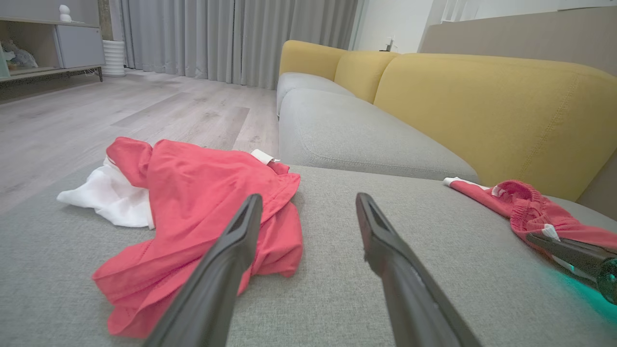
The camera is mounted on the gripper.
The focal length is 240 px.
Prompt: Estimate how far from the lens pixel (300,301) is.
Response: About 18.2 cm.

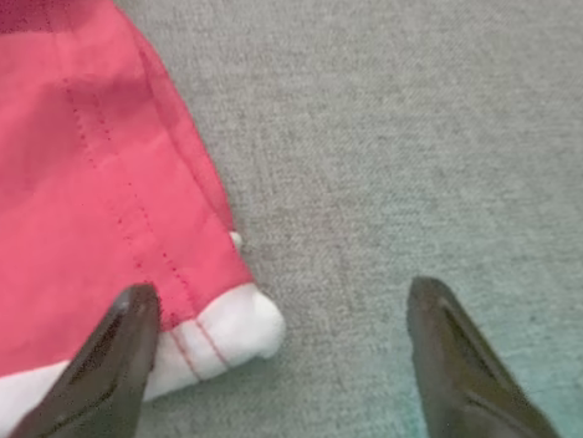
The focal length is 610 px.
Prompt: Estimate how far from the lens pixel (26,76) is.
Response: About 13.6 cm.

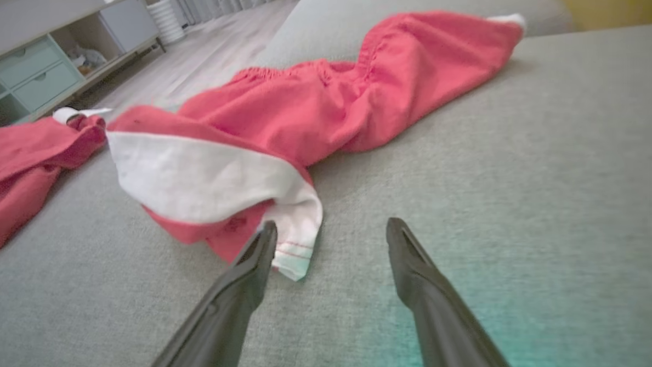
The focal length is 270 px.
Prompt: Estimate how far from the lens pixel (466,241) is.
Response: About 11.7 cm.

